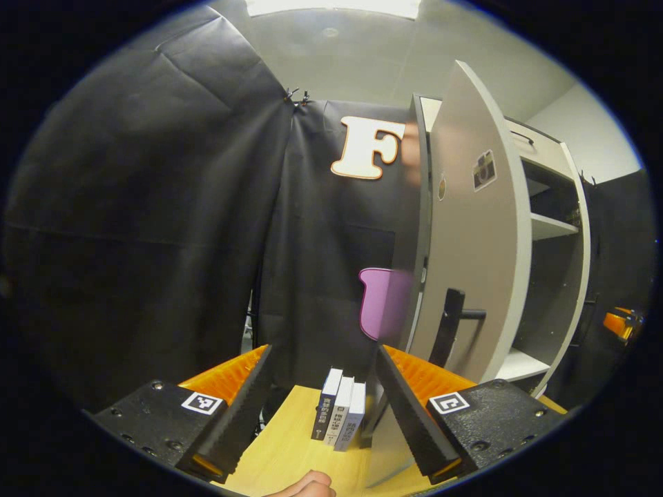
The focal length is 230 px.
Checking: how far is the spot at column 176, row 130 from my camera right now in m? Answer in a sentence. It's 0.271 metres away.
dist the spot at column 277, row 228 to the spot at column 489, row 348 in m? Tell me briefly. approx 0.658 metres
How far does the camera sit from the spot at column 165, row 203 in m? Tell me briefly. 0.294 metres, roughly.
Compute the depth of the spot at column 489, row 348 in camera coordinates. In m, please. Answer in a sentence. It's about 0.116 metres away.
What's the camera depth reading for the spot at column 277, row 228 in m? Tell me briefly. Maybe 0.688 metres.
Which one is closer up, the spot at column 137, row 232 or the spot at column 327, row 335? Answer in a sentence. The spot at column 137, row 232 is closest.
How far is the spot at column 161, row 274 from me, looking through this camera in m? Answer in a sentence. It's roughly 0.298 metres from the lens.
